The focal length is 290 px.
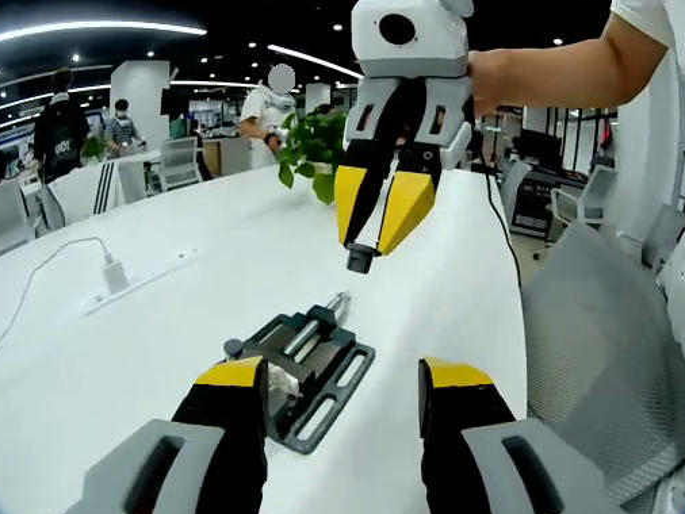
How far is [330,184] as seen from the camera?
75.9 centimetres

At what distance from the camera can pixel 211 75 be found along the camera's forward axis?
4842 mm

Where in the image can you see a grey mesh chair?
(600, 330)

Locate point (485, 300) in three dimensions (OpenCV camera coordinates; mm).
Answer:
(226, 72, 412)

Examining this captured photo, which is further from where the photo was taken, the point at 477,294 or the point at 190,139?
the point at 190,139

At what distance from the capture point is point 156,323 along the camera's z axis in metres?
0.32

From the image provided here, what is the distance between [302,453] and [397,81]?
0.30 meters

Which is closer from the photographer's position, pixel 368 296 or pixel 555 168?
pixel 368 296

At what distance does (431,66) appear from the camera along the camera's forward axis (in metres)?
0.15

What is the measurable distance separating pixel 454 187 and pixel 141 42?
569.7 cm

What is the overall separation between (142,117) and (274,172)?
500.4 centimetres

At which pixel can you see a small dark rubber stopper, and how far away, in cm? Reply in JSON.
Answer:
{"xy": [360, 259], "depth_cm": 15.2}

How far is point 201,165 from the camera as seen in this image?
10.611ft

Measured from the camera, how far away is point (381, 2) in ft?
0.38

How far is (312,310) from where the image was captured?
1.039 feet

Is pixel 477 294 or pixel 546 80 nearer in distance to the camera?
pixel 546 80

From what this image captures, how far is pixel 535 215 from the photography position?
8.221 ft

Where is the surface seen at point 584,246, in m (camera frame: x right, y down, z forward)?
(0.354, -0.008, 0.310)

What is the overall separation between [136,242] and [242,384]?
0.65m
